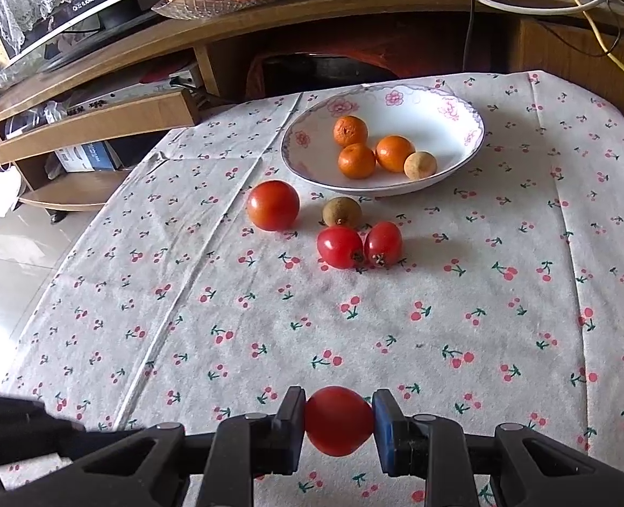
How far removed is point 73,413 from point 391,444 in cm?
27.6

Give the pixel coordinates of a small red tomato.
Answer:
(337, 419)

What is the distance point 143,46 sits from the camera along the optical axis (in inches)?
18.17

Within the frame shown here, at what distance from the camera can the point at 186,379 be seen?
0.257 meters

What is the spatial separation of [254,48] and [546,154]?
45.3cm

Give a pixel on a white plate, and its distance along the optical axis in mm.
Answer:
(462, 117), 352 mm

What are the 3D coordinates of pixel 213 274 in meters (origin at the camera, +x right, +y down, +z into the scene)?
(-0.080, 0.016, 0.319)

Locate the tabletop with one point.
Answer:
(521, 308)

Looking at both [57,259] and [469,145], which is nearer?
[469,145]

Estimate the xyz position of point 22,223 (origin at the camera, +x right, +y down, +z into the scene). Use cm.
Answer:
(-103.4, -14.5, 115.8)

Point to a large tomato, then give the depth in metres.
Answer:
(273, 204), 0.311 metres

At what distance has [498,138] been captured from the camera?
35.8cm

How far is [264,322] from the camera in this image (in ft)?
0.900

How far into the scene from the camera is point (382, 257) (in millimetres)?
267

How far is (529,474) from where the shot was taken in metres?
0.059

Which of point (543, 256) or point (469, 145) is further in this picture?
point (469, 145)

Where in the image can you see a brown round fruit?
(341, 212)

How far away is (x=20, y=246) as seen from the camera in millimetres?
1141

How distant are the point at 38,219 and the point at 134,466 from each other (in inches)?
52.86

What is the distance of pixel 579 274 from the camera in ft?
0.770

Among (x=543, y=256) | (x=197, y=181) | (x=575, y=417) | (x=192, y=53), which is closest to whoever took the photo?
(x=575, y=417)

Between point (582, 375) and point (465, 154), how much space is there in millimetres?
204
